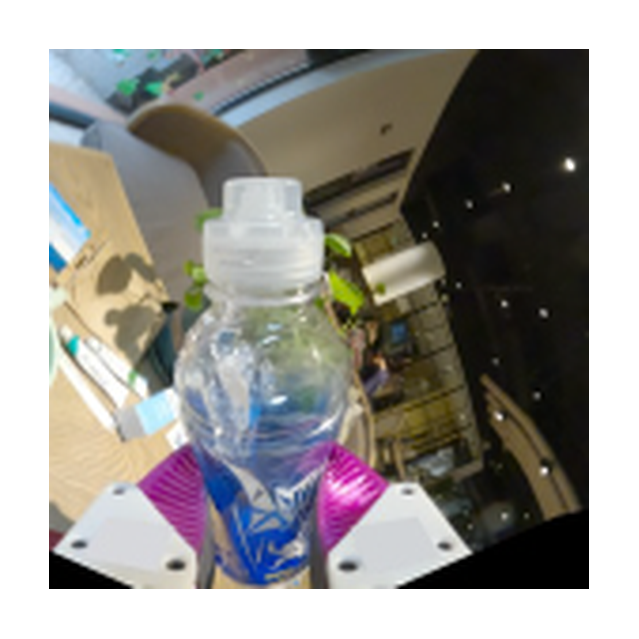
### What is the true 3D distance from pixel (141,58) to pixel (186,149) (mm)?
Roughly 466 millimetres.

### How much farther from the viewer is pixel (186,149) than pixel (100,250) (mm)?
Around 835 millimetres deeper.

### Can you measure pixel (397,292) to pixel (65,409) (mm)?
About 5283 millimetres, straight-line.

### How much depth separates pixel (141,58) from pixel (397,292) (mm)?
I'd say 4490 millimetres.

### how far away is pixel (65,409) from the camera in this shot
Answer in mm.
That's 252 millimetres.

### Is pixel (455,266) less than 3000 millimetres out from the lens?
nope

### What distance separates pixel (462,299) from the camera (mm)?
The depth is 5690 millimetres.

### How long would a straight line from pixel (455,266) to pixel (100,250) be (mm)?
Close to 5411 millimetres.

